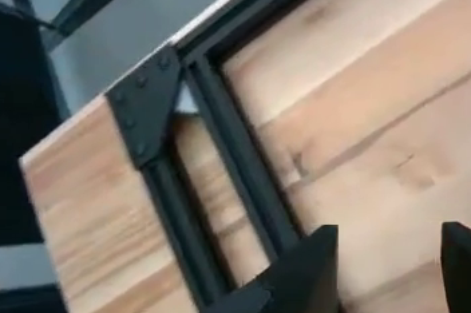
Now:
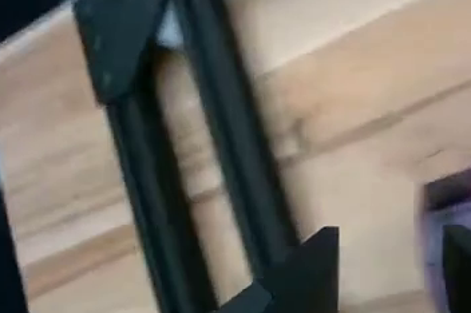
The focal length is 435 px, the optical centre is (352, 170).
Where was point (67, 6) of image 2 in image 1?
[101, 97]
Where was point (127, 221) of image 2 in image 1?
[169, 261]
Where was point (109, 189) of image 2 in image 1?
[149, 238]
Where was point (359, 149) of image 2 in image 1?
[348, 168]
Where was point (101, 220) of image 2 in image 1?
[144, 266]
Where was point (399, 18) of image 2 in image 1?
[363, 64]
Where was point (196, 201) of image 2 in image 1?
[223, 234]
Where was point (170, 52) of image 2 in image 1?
[188, 120]
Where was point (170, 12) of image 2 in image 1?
[184, 88]
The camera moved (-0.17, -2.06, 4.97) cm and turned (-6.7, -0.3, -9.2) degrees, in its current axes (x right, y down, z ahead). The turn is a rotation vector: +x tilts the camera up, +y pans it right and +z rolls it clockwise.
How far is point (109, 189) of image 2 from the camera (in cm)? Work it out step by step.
In image 1: (149, 238)
Lens distortion: small
With the camera's turn undone = (149, 238) rotated by (6.7, 0.3, 9.2) degrees = (149, 154)
Shift in x = 149 - 109 = 40 px
Pixels from centre = 149 - 352 = -203 px
Depth = (focal length * move right - pixels from centre * move ahead) / shift = (435 * (-0.17) - (-203) * 4.97) / 40 = (-73.95 - (-1008.91)) / 40 = 934.96 / 40 = 23.4 cm
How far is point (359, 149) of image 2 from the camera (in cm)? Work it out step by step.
In image 1: (348, 168)
Lens distortion: small
With the camera's turn undone = (348, 168) rotated by (6.7, 0.3, 9.2) degrees = (355, 117)
Shift in y = 117 - 149 = -32 px
Pixels from centre = 117 - 170 = -53 px
Depth = (focal length * move down - pixels from centre * move ahead) / shift = (435 * (-2.06) - (-53) * 4.97) / (-32) = (-896.1 - (-263.41)) / (-32) = -632.69 / (-32) = 19.8 cm
